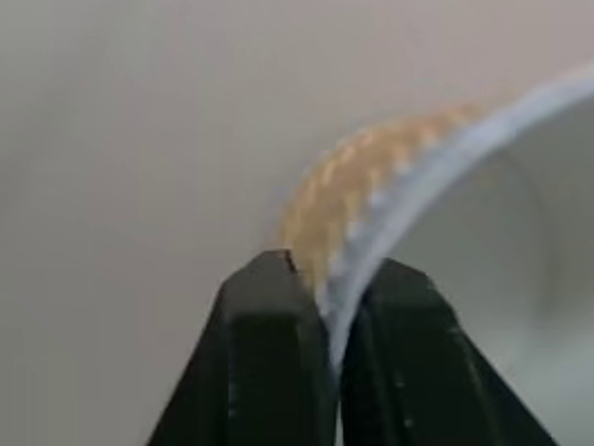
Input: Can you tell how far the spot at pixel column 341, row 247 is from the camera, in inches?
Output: 3.3 in or so.
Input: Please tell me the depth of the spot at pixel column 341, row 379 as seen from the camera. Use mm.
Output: Roughly 76 mm.
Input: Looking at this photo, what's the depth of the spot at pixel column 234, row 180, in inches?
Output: Close to 6.8 in.
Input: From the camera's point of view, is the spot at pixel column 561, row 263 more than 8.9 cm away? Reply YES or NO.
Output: YES
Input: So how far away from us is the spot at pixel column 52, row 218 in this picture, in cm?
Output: Estimated at 16.9 cm.
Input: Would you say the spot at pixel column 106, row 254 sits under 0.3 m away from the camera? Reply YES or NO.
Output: YES
